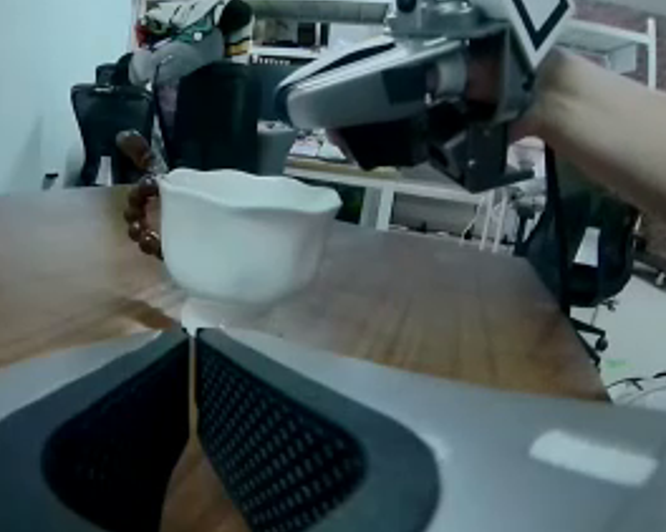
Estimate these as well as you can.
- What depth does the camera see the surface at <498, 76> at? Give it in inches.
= 7.5
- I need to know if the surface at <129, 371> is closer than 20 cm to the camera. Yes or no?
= Yes.
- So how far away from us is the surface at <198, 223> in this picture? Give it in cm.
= 18.7
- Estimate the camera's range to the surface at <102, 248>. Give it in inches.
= 12.8
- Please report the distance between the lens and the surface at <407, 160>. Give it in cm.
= 25.9
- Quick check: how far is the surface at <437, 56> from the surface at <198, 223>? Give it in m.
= 0.153
